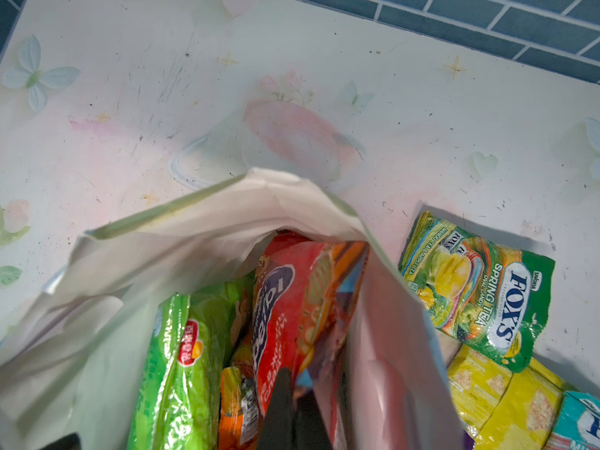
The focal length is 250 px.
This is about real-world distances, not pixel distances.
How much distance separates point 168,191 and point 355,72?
31.6 cm

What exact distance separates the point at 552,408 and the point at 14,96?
81.6cm

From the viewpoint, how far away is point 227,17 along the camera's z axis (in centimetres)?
39.2

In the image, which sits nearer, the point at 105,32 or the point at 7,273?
the point at 7,273

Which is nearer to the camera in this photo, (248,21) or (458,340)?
(458,340)

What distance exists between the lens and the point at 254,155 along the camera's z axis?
1.185ft

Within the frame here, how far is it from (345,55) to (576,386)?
1.673 ft

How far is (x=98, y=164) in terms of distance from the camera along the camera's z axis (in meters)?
0.35

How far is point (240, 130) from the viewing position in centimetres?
36.6

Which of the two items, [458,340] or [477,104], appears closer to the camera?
[458,340]

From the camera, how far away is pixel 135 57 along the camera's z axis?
14.93 inches

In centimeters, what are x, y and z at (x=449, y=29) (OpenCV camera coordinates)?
(21.8, -26.8, 39.3)

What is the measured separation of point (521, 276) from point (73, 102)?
649mm

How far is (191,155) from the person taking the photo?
1.178 ft

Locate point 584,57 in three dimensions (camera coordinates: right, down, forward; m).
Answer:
(0.377, -0.209, 0.364)

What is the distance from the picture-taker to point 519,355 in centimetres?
30.0

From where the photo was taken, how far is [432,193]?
359 mm

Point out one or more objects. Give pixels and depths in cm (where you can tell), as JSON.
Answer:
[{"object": "yellow packet", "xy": [500, 401], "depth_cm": 29.6}, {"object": "orange packet", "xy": [239, 404]}]
